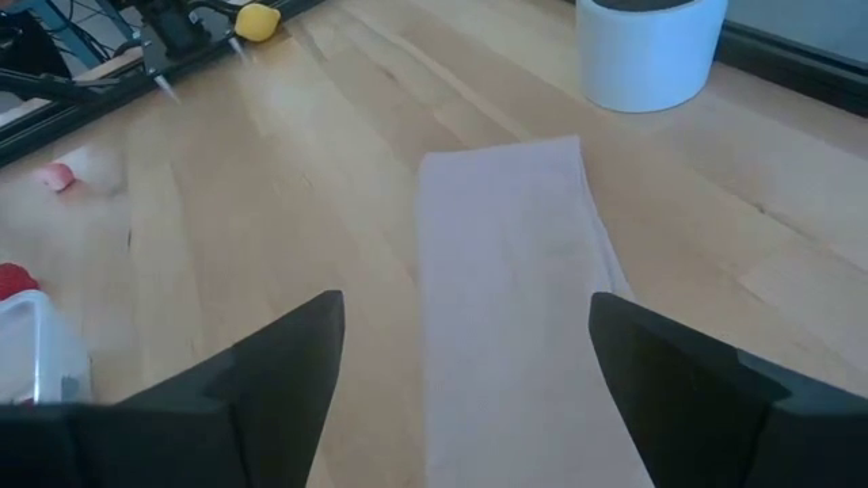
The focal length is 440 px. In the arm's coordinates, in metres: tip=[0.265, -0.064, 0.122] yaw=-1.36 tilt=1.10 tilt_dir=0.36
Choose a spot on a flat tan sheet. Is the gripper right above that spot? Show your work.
Flat tan sheet: at (509, 271)
Where the gripper would land: (538, 459)
Gap right in the picture ≈ -0.002 m
Gap up in the picture ≈ 0.101 m
Picture right, in the arm's axes = (cos(yaw), sin(yaw)) = (cos(-1.36), sin(-1.36)) = (0.209, -0.978)
Picture up, in the arm's axes = (-sin(yaw), cos(yaw)) = (0.978, 0.209)
Move = gap right · picture right + gap up · picture up = -0.002 · (0.209, -0.978) + 0.101 · (0.978, 0.209) = (0.098, 0.023) m
Target = tip + move = (0.265, -0.064) + (0.098, 0.023) = (0.363, -0.041) m
Length of the move = √(0.098² + 0.023²) = 0.101 m
Lined up (within 0.02 m)? 0.101 ≥ 0.02, so no
